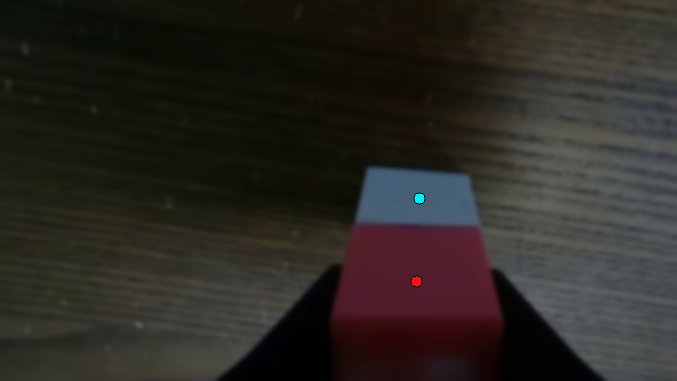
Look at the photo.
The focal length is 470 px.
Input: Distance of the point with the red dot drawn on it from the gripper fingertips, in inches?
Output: 0.8
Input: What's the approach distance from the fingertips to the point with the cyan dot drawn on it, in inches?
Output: 0.6
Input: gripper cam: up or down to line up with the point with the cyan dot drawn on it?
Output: up
